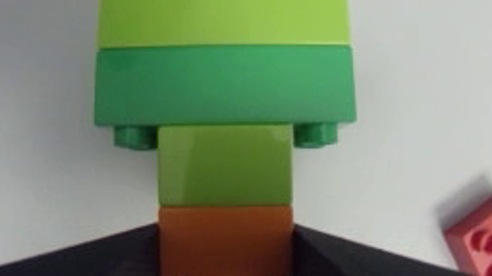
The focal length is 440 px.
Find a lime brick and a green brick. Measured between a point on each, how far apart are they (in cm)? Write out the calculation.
Lime brick: at (224, 163), depth: about 10.1 cm
Green brick: at (195, 8), depth: about 10.4 cm
Difference across the image: about 3.8 cm
Depth difference = 10.4 - 10.1 = 0.3 cm
Distance = sqrt(difference across the image^2 + depth difference^2) = sqrt(3.8^2 + 0.3^2) = 3.8 cm
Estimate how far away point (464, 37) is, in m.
0.17
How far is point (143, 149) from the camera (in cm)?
10.8
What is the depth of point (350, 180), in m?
0.17
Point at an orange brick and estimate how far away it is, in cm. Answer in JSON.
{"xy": [224, 246], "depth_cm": 9.9}
